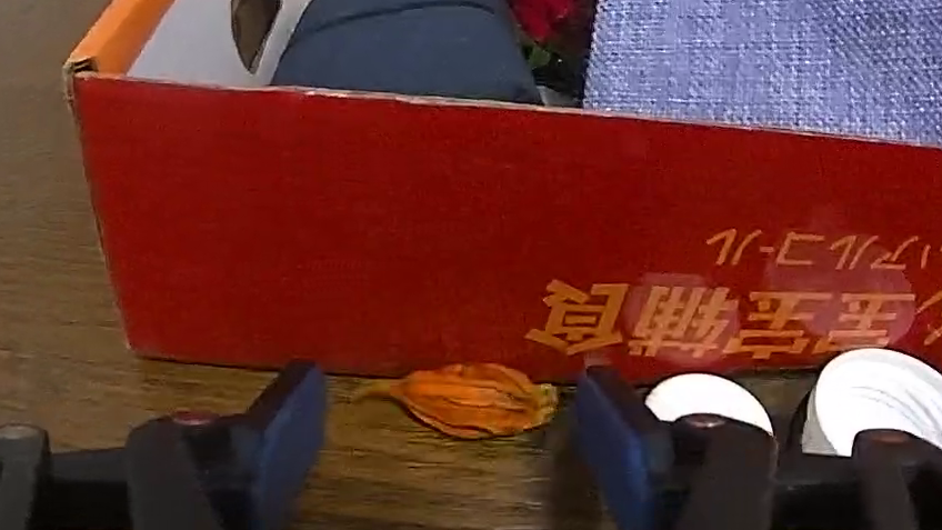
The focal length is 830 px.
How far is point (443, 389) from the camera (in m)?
0.165
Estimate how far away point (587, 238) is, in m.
0.147
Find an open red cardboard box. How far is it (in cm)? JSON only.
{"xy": [462, 237], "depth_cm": 14.7}
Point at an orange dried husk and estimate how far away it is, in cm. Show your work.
Location: (462, 400)
Edges: (468, 363), (468, 440)
Size in the image = 440 − 363 = 77 px
Real size ≈ 1.6 cm
Depth = focal length × real size ÷ size in the image = 830 × 1.6 ÷ 77 = 17.2 cm
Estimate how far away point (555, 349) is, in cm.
16.6
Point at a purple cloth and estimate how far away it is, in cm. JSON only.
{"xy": [773, 15], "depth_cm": 19.3}
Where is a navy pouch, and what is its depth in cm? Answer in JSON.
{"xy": [407, 48], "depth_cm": 20.4}
